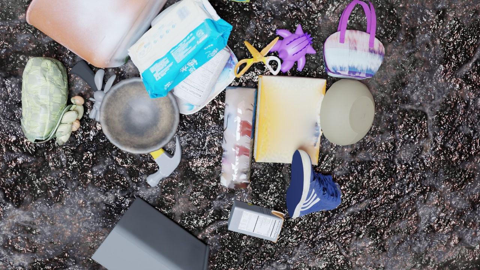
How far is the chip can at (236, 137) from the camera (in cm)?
78.4
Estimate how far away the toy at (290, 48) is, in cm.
75.9
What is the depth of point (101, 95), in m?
0.74
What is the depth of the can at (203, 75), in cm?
73.3
